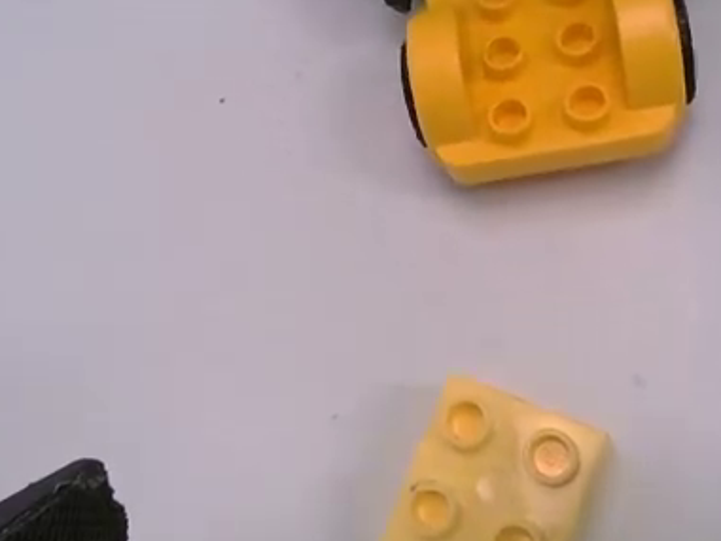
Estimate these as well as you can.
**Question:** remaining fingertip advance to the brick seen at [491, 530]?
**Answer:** About 2.3cm.

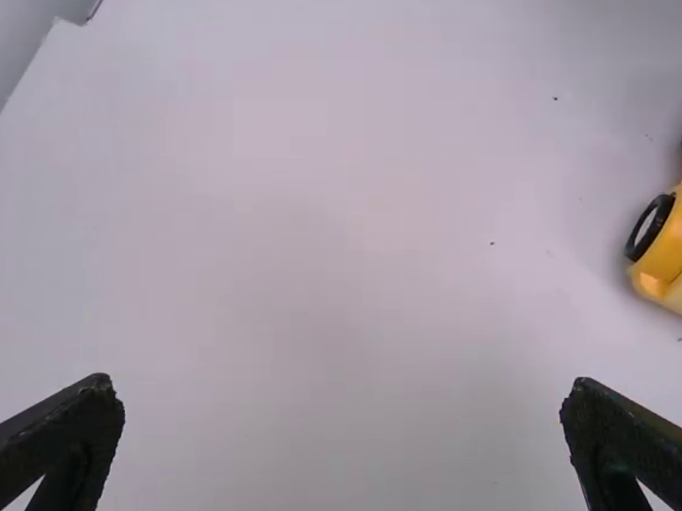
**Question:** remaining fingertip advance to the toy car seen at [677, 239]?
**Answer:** About 6.4cm.

